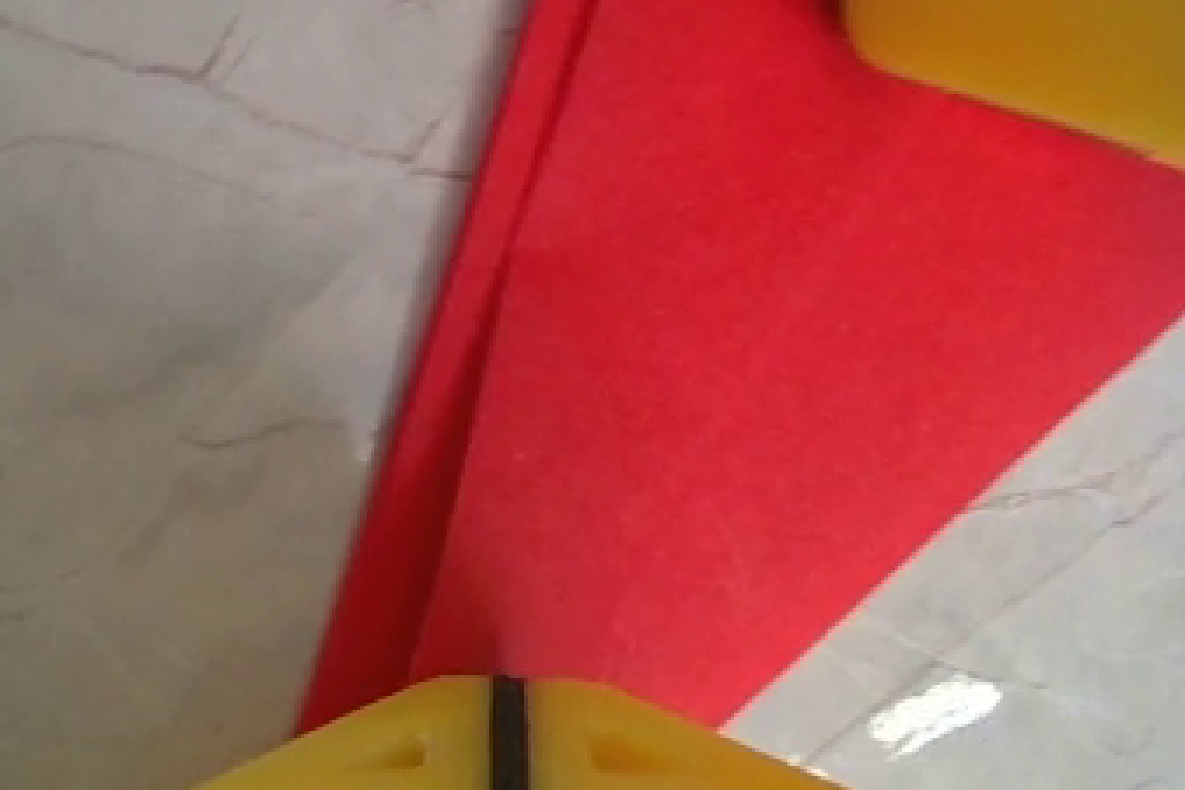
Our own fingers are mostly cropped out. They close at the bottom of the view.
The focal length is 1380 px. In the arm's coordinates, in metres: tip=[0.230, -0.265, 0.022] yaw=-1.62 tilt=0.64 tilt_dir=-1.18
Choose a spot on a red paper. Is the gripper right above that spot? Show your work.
Red paper: at (774, 295)
Where the gripper would land: (463, 717)
Error right in the image ≈ 0.027 m
Error up in the image ≈ 0.027 m
Image right, in the arm's axes = (cos(yaw), sin(yaw)) = (cos(-1.62), sin(-1.62)) = (-0.049, -0.999)
Image up, in the arm's axes = (-sin(yaw), cos(yaw)) = (0.999, -0.049)
Move = error right × image right + error up × image up = 0.027 × (-0.049, -0.999) + 0.027 × (0.999, -0.049) = (0.026, -0.028) m
Goal = tip + move = (0.230, -0.265) + (0.026, -0.028) = (0.256, -0.293) m
Length of the move = √(0.026² + (-0.028)²) = 0.038 m
Lined up (within 0.02 m)? 0.038 ≥ 0.02, so no
